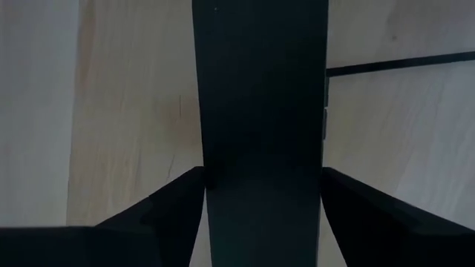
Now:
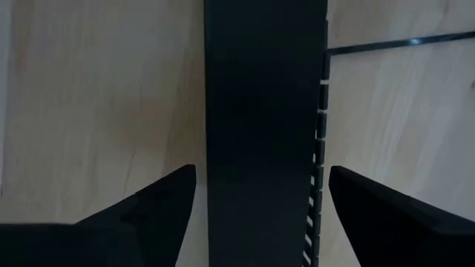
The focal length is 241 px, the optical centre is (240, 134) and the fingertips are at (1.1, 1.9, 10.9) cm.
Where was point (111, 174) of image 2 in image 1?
[153, 172]
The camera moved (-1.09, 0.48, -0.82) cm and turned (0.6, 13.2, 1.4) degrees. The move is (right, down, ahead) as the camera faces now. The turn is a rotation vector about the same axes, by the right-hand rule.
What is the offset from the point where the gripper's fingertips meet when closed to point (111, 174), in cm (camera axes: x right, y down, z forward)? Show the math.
In image 1: (153, 172)
Lens distortion: small
With the camera's turn undone = (153, 172) rotated by (-0.6, -13.2, -1.4) degrees = (84, 183)
Disparity in x = 84 − 111 = -27 px
Pixels from centre = 84 − 240 = -156 px
Depth = (focal length × move right − pixels from centre × move ahead) ÷ disparity = (241 × (-1.09) − (-156) × (-0.82)) ÷ (-27) = (-262.69 − 127.92) ÷ (-27) = -390.61 ÷ (-27) = 14.5 cm
Right of the camera = (x − centre x) × depth ÷ focal length = (111 − 240) × 14.5 ÷ 241 = -7.8 cm
Down from the camera = (y − centre y) × depth ÷ focal length = (174 − 134) × 14.5 ÷ 241 = 2.4 cm
Offset = (right, down, depth) − fingertips = (-7.8, 2.4, 14.5) − (1.1, 1.9, 10.9) = (-8.9, 0.5, 3.6) cm
Would the fingertips close on that exact spot? no
